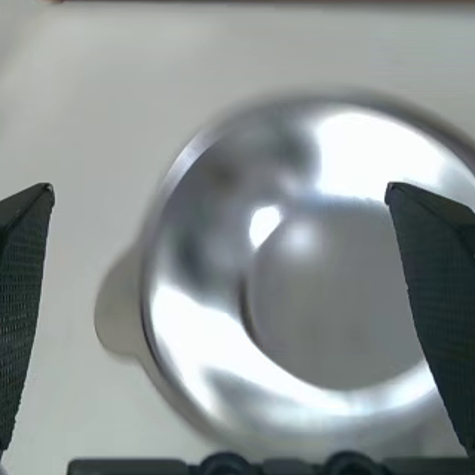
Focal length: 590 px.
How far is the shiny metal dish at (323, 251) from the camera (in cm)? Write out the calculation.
Real size ≈ 13.0 cm
Edge pixels: (226, 439), (398, 109)
Apparent size = √((398 − 226)² + (439 − 109)²) = 372 px
Distance = focal length × real size / apparent size = 590 × 13.0 / 372 = 20.6 cm
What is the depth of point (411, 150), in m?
0.20
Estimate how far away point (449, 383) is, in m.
0.09
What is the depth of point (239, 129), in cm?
22.8
